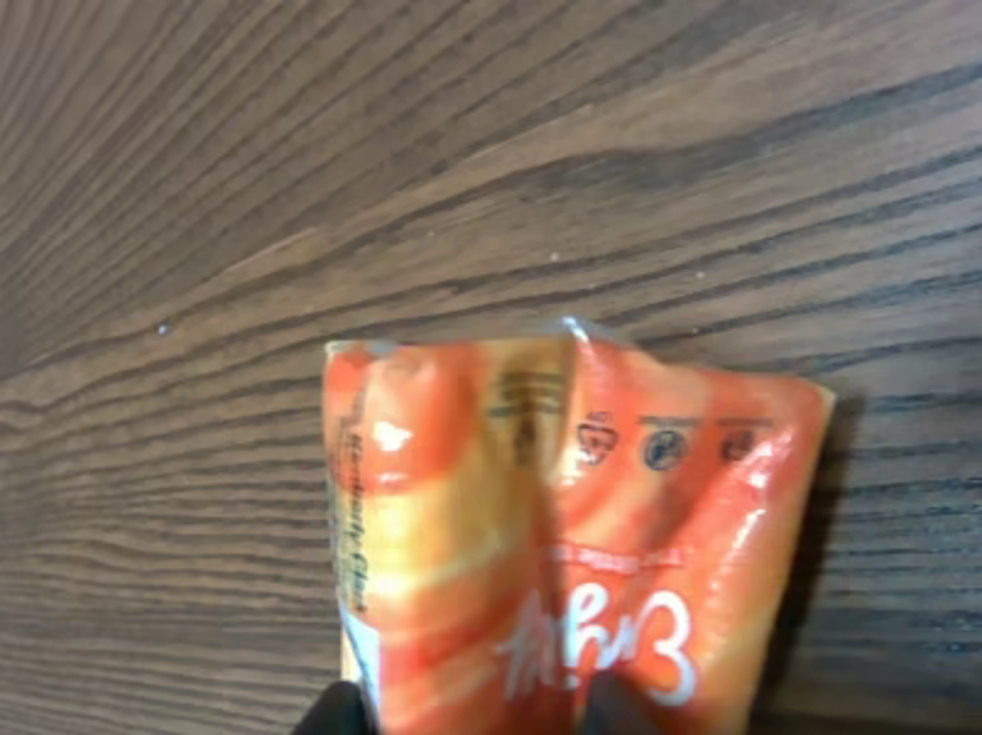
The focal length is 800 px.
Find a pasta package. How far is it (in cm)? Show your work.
Pixel: (569, 478)
Edges: (344, 619), (783, 581)
Size in pixels = √((783 − 344)² + (619 − 581)²) = 441 px
Real size ≈ 4.8 cm
Distance = focal length × real size ÷ size in pixels = 800 × 4.8 ÷ 441 = 8.7 cm
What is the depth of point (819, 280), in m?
0.096
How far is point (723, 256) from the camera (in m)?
0.104
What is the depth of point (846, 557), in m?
0.095
